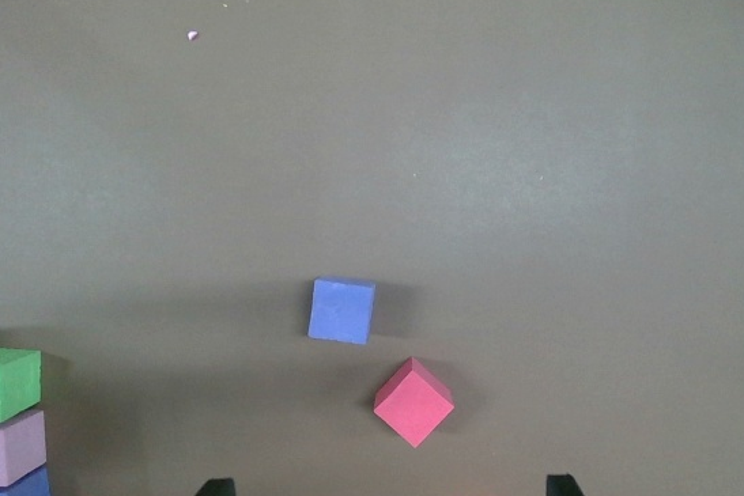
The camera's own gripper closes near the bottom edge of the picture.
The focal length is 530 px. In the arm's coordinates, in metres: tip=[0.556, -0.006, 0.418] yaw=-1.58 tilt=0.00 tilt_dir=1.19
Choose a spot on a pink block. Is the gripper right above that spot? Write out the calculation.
Pink block: at (414, 401)
Where the gripper would land: (415, 301)
Error right in the image ~ -0.002 m
Error up in the image ~ -0.094 m
Image right, in the arm's axes = (cos(yaw), sin(yaw)) = (cos(-1.58), sin(-1.58)) = (-0.009, -1.000)
Image up, in the arm's axes = (-sin(yaw), cos(yaw)) = (1.000, -0.009)
Move = error right * image right + error up * image up = -0.002 * (-0.009, -1.000) + (-0.094) * (1.000, -0.009) = (-0.094, 0.003) m
Goal = tip + move = (0.556, -0.006) + (-0.094, 0.003) = (0.462, -0.003) m
Distance to move = sqrt((-0.094)**2 + 0.003**2) = 0.094 m
Lined up (within 0.02 m)? 0.094 >= 0.02, so no
